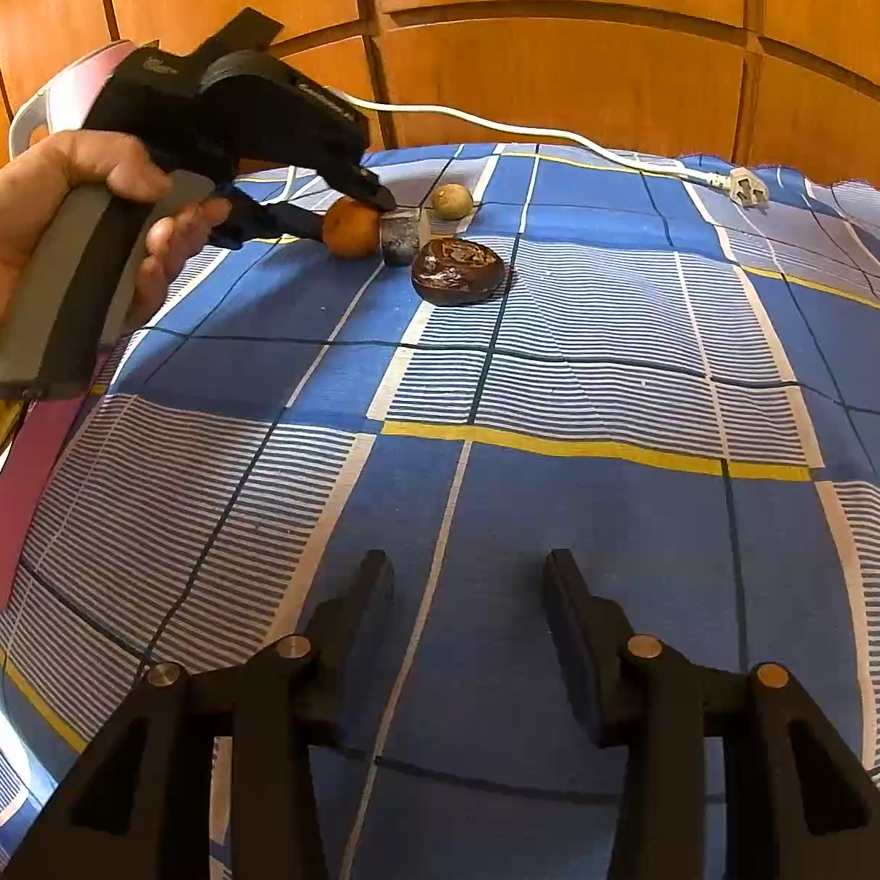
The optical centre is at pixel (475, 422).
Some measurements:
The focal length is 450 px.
- What is the position of the plug expressed in the camera frame? Axes: x right, y down, z forward. Answer in centimetres.
= (22.6, -20.9, 27.2)
